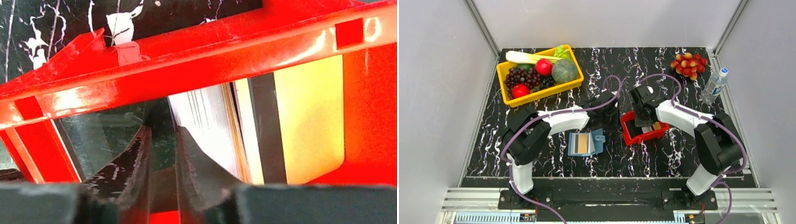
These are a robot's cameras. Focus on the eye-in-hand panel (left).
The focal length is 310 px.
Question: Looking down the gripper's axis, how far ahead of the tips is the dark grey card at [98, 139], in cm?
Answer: It's 1.7 cm.

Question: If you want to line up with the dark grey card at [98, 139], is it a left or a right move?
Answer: From what I can see, left.

